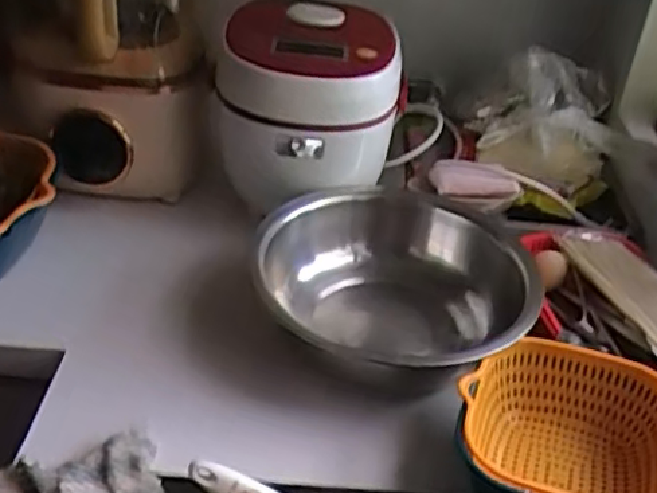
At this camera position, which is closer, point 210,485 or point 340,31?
point 210,485

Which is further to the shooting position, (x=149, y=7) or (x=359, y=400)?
(x=149, y=7)

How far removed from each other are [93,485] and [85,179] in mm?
410

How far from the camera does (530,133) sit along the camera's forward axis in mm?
1052

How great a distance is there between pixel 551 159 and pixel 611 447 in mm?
492

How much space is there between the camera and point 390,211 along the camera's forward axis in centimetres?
87.5

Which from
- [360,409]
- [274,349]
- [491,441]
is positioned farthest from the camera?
[274,349]

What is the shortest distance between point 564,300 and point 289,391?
1.003 feet

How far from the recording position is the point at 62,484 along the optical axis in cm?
60.8

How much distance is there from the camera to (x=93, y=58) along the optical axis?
2.975ft

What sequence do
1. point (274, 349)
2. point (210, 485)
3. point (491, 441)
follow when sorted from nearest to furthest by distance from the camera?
point (210, 485), point (491, 441), point (274, 349)

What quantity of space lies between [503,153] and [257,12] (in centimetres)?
35.5

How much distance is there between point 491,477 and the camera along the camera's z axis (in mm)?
566

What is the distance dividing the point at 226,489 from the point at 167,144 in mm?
461

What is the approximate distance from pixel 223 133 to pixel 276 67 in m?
0.095

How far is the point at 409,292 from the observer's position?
0.880 m

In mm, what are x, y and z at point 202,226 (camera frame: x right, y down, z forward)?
(-152, -24, 978)

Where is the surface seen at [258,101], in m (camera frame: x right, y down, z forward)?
(-0.072, -0.150, 0.832)

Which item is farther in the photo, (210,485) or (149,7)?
(149,7)

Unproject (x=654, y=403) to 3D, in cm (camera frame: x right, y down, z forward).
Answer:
(27.7, 13.3, 65.7)

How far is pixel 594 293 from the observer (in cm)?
81.4

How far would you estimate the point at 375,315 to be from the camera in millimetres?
899

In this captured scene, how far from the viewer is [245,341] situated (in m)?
0.875
